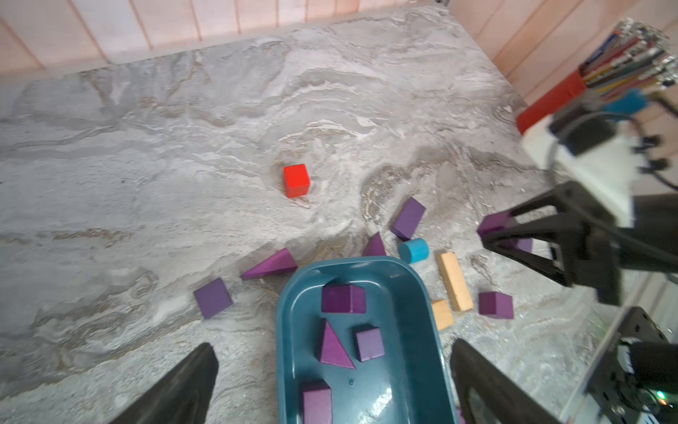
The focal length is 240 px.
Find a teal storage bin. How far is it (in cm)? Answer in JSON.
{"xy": [396, 387], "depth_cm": 27.9}
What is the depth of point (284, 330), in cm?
23.3
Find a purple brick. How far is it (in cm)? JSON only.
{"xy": [410, 214], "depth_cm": 34.6}
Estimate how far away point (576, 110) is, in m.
0.170
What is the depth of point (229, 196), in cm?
30.5
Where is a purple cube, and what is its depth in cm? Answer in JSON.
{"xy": [495, 302], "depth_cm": 31.8}
